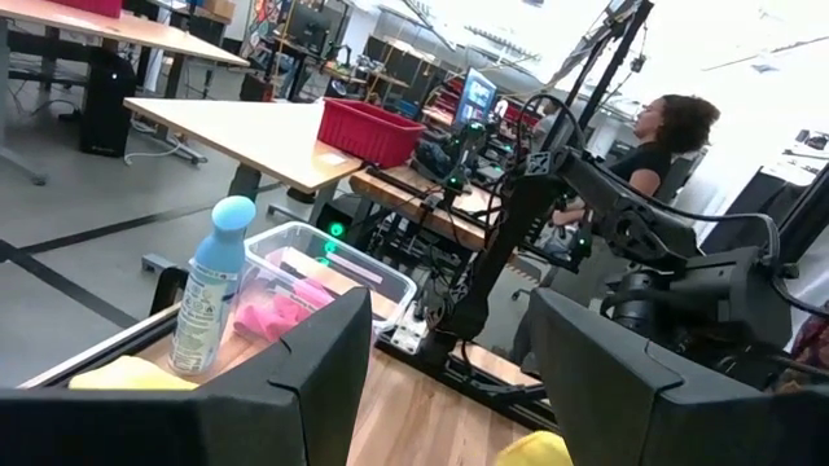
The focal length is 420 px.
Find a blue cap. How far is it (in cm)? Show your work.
Position in the image: (235, 211)
Edge pixels: (213, 212), (255, 212)
Apparent size = 255 - 213 = 42 px
Physical size ≈ 4.8 cm
Distance = focal length × physical size / apparent size = 420 × 4.8 / 42 = 48.0 cm
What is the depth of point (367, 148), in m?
2.089
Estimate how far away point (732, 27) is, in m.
4.070
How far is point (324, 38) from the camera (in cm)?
512.0
